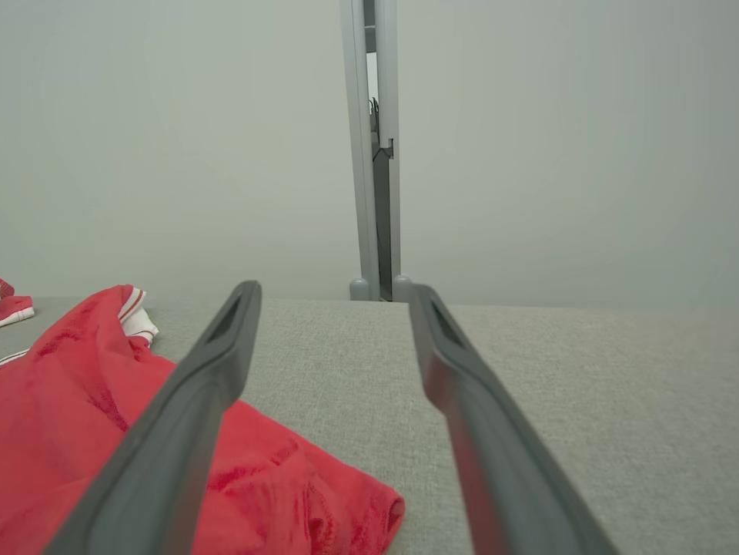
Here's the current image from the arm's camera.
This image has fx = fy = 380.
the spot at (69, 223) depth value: 77.7 centimetres
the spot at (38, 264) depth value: 82.8 centimetres
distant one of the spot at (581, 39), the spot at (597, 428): the spot at (581, 39)
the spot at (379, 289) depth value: 77.9 centimetres
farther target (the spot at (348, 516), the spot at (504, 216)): the spot at (504, 216)
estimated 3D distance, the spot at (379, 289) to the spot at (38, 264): 81.9 centimetres
